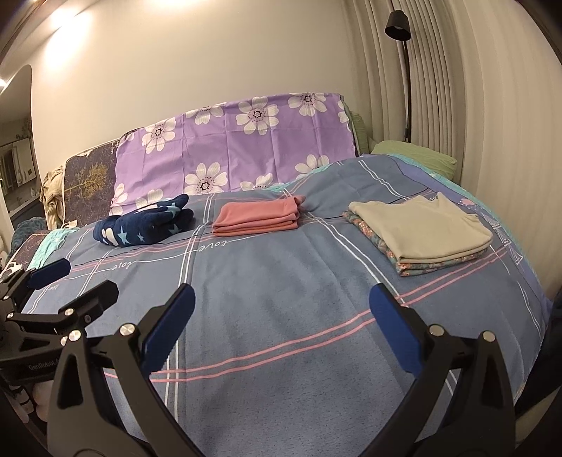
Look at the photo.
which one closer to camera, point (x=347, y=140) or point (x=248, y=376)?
point (x=248, y=376)
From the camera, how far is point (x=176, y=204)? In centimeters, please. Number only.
57.7
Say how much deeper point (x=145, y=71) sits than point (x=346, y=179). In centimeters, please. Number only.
18.3
